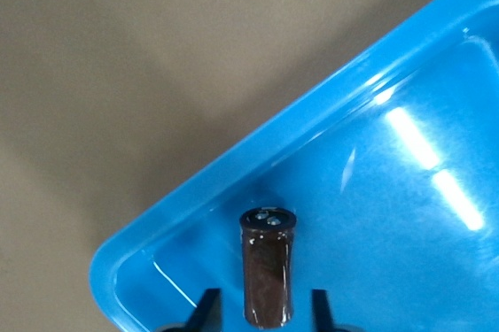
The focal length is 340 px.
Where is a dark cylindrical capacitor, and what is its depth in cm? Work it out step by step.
Position in the image: (267, 227)
Edges: (268, 207), (268, 328)
Size in pixels = 328 − 207 = 121 px
Physical size ≈ 6.1 cm
Distance = focal length × physical size ÷ size in pixels = 340 × 6.1 ÷ 121 = 17.1 cm
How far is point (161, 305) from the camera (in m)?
0.203
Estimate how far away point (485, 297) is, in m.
0.207
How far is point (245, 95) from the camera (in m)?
0.171
